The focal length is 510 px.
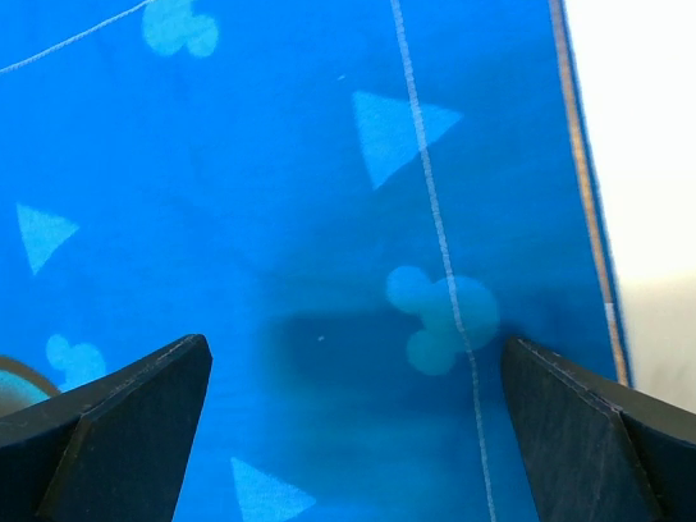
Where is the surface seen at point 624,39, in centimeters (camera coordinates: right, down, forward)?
(7.6, -6.1, 13.8)

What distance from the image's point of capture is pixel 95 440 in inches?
3.38

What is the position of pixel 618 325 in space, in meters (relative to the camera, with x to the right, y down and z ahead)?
(0.075, 0.018, 0.138)

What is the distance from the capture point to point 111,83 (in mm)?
199

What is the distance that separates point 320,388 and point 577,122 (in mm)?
114

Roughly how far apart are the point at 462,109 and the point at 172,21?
0.114 meters

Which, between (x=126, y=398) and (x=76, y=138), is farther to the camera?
(x=76, y=138)

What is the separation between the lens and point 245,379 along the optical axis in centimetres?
18.0

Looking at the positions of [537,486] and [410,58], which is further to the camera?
[410,58]

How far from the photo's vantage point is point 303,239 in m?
0.171

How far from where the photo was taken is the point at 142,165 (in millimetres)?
194

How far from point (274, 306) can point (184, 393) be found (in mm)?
53

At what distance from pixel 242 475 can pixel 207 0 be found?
17.2 centimetres

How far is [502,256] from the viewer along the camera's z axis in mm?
148

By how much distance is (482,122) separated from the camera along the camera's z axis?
0.492 feet

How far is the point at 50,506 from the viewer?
0.241 feet

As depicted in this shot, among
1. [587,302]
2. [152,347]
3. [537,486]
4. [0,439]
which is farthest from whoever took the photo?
[152,347]

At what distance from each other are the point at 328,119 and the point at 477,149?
5.0 centimetres

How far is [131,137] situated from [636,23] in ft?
0.569

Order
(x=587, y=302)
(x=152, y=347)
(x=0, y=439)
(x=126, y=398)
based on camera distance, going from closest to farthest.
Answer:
(x=0, y=439)
(x=126, y=398)
(x=587, y=302)
(x=152, y=347)

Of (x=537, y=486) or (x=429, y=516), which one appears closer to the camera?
(x=537, y=486)

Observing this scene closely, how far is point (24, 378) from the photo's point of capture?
22.1 cm

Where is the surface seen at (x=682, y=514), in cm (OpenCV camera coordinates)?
(4.4, 3.3, 6.4)
